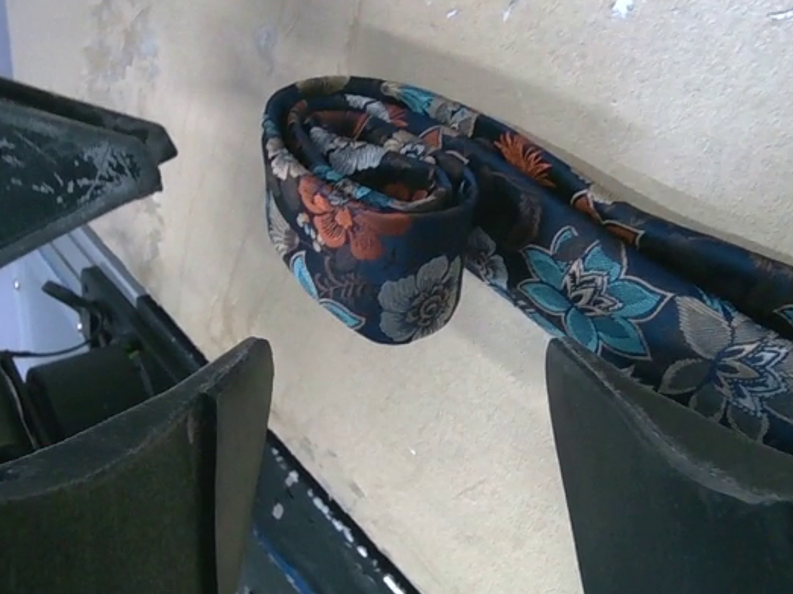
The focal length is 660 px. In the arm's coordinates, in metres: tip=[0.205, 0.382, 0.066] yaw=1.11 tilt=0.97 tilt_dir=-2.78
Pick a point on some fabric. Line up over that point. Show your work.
Fabric: at (419, 193)
Spot straight below the gripper: (516, 312)
Offset right in the image ≈ -0.017 m
Offset up in the image ≈ 0.033 m
Image right, in the arm's axes = (cos(yaw), sin(yaw)) = (cos(1.11), sin(1.11)) = (0.445, 0.896)
Image up, in the arm's axes = (-sin(yaw), cos(yaw)) = (-0.896, 0.445)
Move = offset right × image right + offset up × image up = -0.017 × (0.445, 0.896) + 0.033 × (-0.896, 0.445) = (-0.037, -0.001) m
Goal = tip + move = (0.205, 0.382) + (-0.037, -0.001) = (0.168, 0.381) m
Distance to move = √((-0.037)² + (-0.001)²) = 0.037 m
Lined up before the move (within 0.02 m)? 0.037 ≥ 0.02, so no
